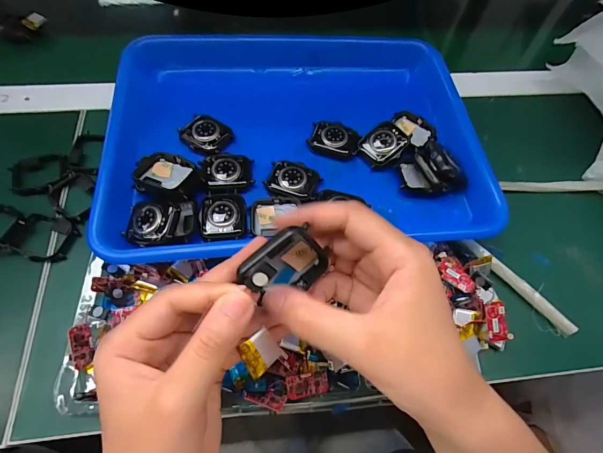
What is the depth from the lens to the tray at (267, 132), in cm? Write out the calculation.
Opposite edges: (90, 205), (507, 205)
True size across the line of sight ~ 40.4 cm
Apparent size = 507 - 90 = 417 px
Focal length ~ 350 px
Distance from the camera = focal length * true size / apparent size = 350 * 40.4 / 417 = 33.9 cm
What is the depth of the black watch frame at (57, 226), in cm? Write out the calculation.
Opposite edges: (2, 243), (72, 245)
True size across the line of sight ~ 5.8 cm
Apparent size = sqrt((72 - 2)**2 + (245 - 243)**2) = 70 px
Distance from the camera = focal length * true size / apparent size = 350 * 5.8 / 70 = 29.0 cm
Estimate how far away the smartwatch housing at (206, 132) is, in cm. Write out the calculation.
Opposite edges: (191, 120), (221, 150)
True size across the line of sight ~ 3.9 cm
Apparent size = sqrt((221 - 191)**2 + (150 - 120)**2) = 42 px
Distance from the camera = focal length * true size / apparent size = 350 * 3.9 / 42 = 32.5 cm
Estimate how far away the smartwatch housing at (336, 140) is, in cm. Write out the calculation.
Opposite edges: (312, 132), (358, 148)
True size across the line of sight ~ 4.6 cm
Apparent size = sqrt((358 - 312)**2 + (148 - 132)**2) = 49 px
Distance from the camera = focal length * true size / apparent size = 350 * 4.6 / 49 = 32.9 cm
